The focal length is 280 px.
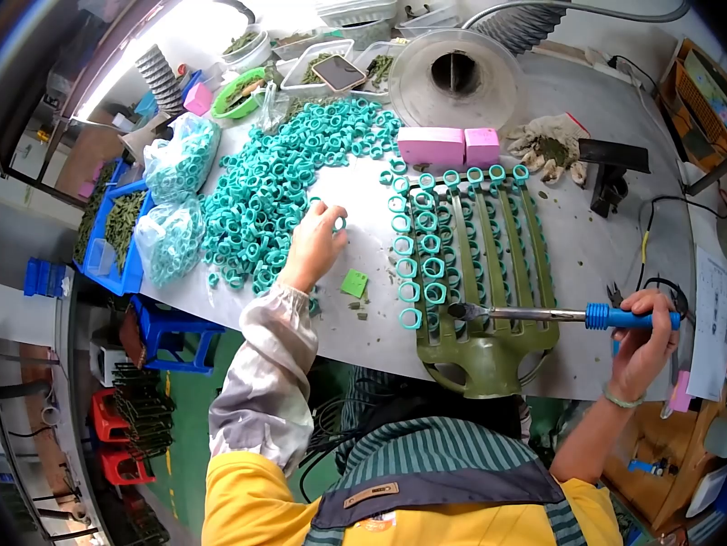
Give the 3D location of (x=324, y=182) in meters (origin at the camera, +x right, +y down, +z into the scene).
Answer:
(-0.076, -0.178, 0.529)

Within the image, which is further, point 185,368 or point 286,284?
point 185,368

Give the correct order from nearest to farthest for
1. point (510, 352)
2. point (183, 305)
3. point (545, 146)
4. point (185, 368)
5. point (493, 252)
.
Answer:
1. point (510, 352)
2. point (493, 252)
3. point (545, 146)
4. point (183, 305)
5. point (185, 368)

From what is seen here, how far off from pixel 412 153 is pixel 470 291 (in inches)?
10.10

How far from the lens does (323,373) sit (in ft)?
3.732

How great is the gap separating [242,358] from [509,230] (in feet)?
1.345

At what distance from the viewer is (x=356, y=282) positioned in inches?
17.93

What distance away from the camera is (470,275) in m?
0.362

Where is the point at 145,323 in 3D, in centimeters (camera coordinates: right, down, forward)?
(-102.0, 21.9, 100.2)

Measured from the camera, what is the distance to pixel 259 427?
0.882ft

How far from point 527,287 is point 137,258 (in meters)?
0.977

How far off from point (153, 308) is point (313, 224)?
44.94 inches

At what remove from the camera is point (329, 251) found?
392mm

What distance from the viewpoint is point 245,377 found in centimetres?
31.0

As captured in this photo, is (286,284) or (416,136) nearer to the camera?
(286,284)

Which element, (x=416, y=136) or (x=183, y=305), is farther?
(x=183, y=305)

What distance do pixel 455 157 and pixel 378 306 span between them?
28.6 cm

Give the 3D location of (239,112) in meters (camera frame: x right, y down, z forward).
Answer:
(-0.356, -0.464, 0.655)

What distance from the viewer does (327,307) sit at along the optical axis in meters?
0.461

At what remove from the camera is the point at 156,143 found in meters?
0.500

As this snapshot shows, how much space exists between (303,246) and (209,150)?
1.485 feet

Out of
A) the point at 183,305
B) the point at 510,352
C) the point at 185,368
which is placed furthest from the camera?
the point at 185,368

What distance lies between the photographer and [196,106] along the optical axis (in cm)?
72.1
